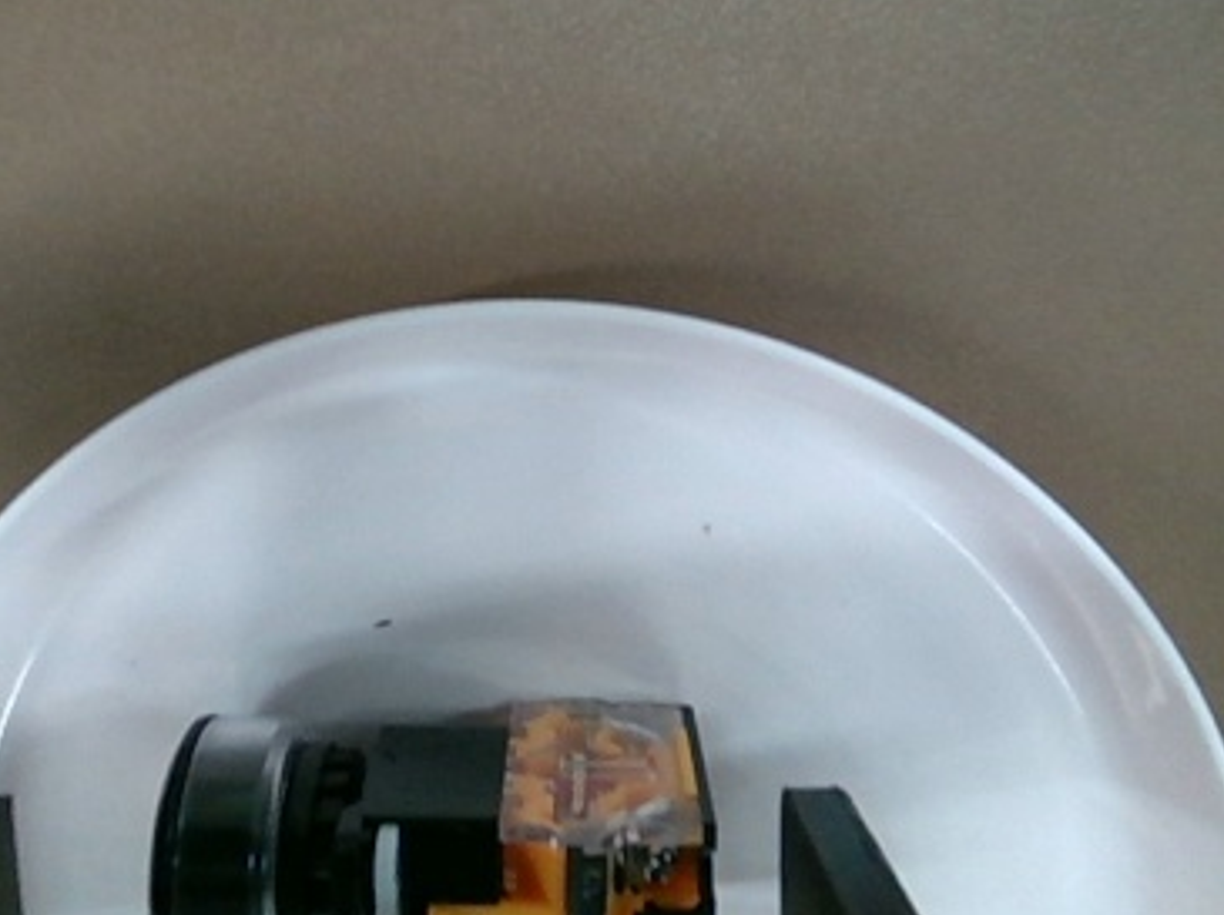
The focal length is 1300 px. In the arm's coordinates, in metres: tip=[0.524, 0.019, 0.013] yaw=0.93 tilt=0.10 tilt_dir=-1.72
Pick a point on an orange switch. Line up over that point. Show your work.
Orange switch: at (471, 893)
Where the gripper would land: (397, 816)
Gap right in the picture: about 0.011 m
Gap up in the picture: about -0.001 m
Picture right, in the arm's axes = (cos(yaw), sin(yaw)) = (cos(0.93), sin(0.93)) = (0.598, 0.802)
Picture up, in the arm's axes = (-sin(yaw), cos(yaw)) = (-0.802, 0.598)
Move = gap right * picture right + gap up * picture up = 0.011 * (0.598, 0.802) + (-0.001) * (-0.802, 0.598) = (0.007, 0.008) m
Goal = tip + move = (0.524, 0.019) + (0.007, 0.008) = (0.531, 0.027) m
Length of the move = sqrt(0.007^2 + 0.008^2) = 0.011 m
Lined up before moving (within 0.02 m)? 0.011 < 0.02, so yes
